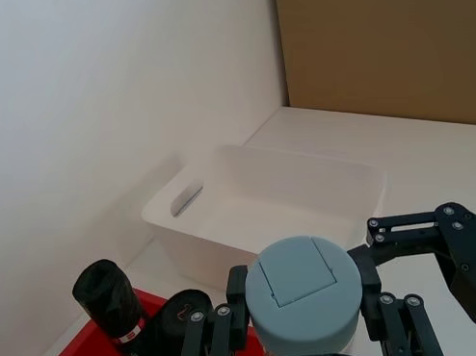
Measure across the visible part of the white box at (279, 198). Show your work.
Physical size ≈ 31.3 cm
Opposite edges: (157, 238), (377, 168)
Size in pixels = √((377 − 157)² + (238 − 168)²) = 231 px
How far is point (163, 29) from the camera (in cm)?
58.7
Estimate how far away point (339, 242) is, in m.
0.568
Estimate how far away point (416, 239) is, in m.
0.204
